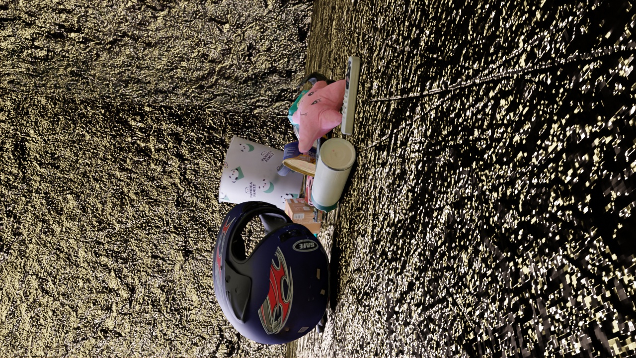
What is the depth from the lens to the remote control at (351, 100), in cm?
89.4
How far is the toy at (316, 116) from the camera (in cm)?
101.9
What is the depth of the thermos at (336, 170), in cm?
92.1
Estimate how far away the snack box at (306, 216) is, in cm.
137.8
